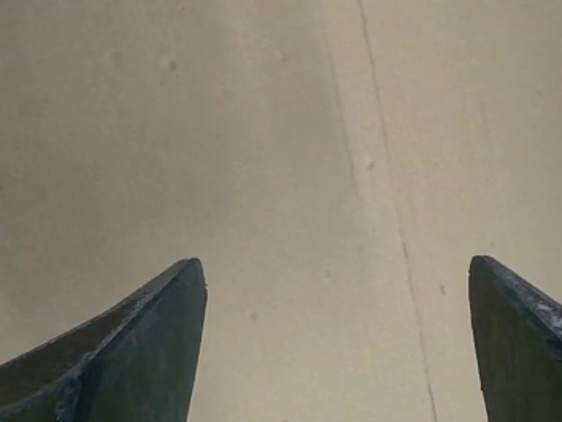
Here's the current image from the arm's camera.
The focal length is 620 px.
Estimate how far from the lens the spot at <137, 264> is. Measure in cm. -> Seen from the camera, the spot at <137, 264> lies at a depth of 20.7 cm.
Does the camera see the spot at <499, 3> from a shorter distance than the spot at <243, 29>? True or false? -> False.
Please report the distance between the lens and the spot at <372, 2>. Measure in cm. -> The range from the camera to the spot at <372, 2> is 23.3 cm.
